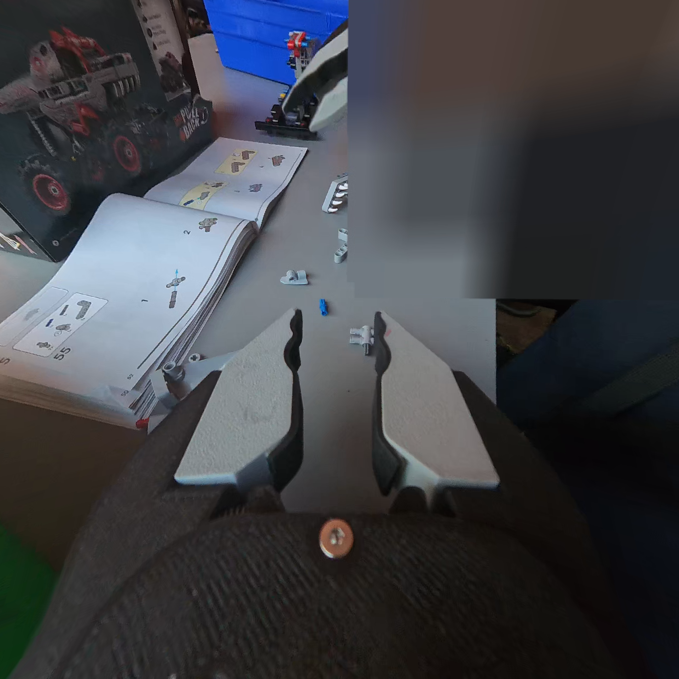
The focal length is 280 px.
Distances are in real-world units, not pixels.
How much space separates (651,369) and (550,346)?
88 mm

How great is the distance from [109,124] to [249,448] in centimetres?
34.1

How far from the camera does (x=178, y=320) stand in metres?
0.21

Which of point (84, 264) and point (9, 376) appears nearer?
point (9, 376)

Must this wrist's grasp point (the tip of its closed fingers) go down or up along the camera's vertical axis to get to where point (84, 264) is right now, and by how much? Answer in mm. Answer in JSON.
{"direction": "up", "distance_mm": 46}

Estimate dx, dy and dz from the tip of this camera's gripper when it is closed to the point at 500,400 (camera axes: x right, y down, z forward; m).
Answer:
(0.151, 0.072, 0.114)

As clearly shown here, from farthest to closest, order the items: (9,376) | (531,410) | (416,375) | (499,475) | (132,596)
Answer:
1. (531,410)
2. (9,376)
3. (416,375)
4. (499,475)
5. (132,596)

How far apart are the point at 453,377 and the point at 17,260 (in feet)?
1.16

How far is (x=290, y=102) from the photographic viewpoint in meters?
0.28

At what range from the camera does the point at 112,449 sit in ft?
0.53

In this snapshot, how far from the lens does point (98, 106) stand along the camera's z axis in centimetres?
24.2

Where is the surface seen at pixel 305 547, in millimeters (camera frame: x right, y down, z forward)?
(-6, 35, 49)

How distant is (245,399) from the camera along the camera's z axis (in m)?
0.08

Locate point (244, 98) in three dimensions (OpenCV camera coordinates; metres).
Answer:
(-0.165, -0.419, 0.494)

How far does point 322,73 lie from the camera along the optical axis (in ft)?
0.90

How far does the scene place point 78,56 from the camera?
221 millimetres

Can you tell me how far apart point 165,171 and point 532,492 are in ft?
1.39

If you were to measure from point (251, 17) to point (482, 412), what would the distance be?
2.385 ft

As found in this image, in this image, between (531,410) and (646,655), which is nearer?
(646,655)

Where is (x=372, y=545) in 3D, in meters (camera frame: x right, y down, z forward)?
(0.006, 0.035, 0.049)

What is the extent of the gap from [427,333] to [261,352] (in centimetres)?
15.3

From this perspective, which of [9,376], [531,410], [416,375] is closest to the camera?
[416,375]

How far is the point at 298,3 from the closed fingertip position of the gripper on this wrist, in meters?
0.83

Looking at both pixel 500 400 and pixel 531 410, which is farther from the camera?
pixel 500 400

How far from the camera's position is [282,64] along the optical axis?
51.9 centimetres

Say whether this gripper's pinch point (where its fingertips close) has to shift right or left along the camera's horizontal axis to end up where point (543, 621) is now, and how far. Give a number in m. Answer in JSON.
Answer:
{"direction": "right", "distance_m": 0.030}

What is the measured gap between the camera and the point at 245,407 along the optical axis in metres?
0.08
